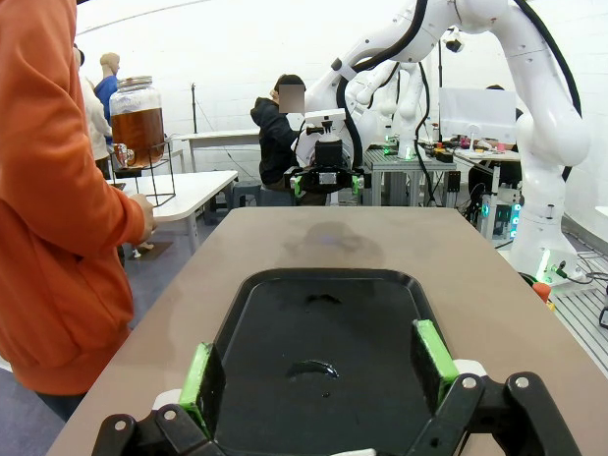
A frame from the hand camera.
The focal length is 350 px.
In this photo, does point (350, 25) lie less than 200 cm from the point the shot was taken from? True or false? false
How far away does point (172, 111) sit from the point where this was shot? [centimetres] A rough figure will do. Roughly 397 cm from the viewpoint.
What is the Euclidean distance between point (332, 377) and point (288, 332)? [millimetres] Close to 96 mm.
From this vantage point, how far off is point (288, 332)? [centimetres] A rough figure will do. The depth is 43 cm.
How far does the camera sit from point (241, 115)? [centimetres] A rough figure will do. 396 cm from the camera.
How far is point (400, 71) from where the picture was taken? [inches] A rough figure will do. Around 98 in.
